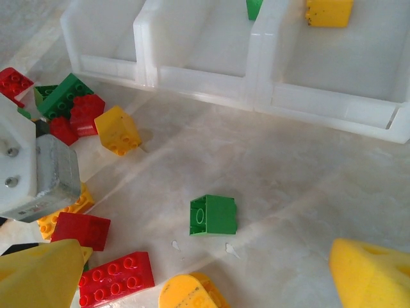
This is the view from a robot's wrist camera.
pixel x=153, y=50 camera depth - 0.25 meters
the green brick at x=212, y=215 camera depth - 0.21 meters
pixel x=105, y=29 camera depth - 0.33 meters
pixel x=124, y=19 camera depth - 0.36 meters
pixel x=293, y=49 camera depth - 0.27 meters
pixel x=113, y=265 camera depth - 0.22 meters
